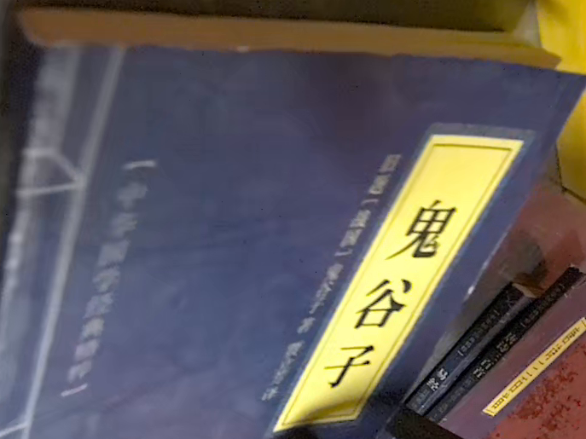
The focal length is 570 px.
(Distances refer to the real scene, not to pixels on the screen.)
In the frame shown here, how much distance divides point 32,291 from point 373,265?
0.081 meters

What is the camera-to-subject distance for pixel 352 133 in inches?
4.17

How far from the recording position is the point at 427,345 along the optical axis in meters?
0.189

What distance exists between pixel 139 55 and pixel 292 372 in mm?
100

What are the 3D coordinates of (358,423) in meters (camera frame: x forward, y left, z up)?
(0.200, -0.019, -0.061)

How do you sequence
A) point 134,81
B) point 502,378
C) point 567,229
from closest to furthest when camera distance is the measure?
point 134,81 → point 567,229 → point 502,378

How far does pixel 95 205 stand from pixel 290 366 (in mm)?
83

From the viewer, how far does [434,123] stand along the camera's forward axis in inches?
4.73

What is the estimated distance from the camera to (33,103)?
2.50 inches

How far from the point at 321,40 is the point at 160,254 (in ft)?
0.135

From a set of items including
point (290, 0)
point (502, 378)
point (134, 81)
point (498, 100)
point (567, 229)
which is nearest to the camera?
point (134, 81)

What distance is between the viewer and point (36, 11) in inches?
2.40

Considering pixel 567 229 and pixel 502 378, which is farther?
pixel 502 378

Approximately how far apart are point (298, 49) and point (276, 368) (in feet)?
0.266

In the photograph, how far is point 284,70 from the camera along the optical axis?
0.086 m

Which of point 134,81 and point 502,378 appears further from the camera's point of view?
point 502,378

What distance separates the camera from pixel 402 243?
140 mm

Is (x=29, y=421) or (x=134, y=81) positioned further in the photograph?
(x=29, y=421)

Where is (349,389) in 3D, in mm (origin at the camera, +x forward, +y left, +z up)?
(178, -14, -46)

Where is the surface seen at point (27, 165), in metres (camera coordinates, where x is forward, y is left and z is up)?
(0.068, 0.034, 0.006)

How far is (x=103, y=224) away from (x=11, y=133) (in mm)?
19

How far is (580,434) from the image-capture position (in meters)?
0.659

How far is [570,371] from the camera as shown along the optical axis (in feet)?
2.183
